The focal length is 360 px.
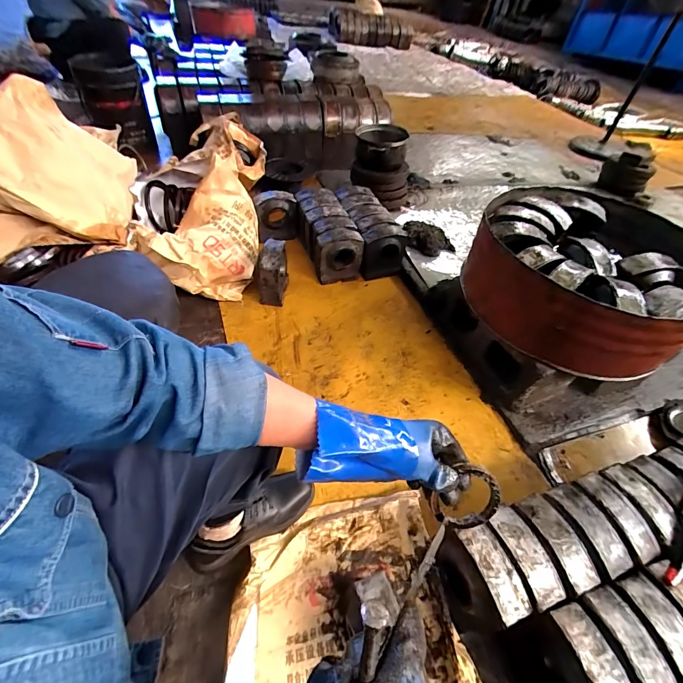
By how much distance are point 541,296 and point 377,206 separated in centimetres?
72.1

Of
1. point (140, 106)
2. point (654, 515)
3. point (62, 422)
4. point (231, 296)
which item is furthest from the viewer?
point (140, 106)

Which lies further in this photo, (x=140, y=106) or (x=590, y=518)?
(x=140, y=106)

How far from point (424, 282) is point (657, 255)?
0.61 meters

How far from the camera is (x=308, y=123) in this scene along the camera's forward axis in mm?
1729

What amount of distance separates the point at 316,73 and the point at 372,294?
1479 millimetres

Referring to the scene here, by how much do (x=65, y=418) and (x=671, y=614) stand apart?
2.762ft

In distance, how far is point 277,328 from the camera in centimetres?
108.6

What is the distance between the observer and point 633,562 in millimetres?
603

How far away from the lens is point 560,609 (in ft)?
1.80

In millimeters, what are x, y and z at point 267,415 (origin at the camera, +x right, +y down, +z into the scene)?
(-74, 74, 358)

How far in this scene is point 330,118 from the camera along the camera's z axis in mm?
1680

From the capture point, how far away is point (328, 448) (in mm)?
344

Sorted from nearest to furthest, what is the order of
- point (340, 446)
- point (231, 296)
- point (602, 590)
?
point (340, 446) → point (602, 590) → point (231, 296)

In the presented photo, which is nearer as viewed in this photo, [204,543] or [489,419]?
[204,543]

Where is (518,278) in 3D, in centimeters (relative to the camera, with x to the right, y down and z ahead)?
(38.8, -13.8, 77.9)

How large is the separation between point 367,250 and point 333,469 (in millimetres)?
930

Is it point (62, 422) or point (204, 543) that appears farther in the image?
point (204, 543)

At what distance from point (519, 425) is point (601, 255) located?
43.7cm

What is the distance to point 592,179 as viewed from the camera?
1.79m

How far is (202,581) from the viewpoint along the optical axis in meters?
0.66

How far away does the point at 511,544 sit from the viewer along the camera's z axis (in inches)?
23.32

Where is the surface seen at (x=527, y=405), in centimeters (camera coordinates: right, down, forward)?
(47.8, 16.4, 91.4)
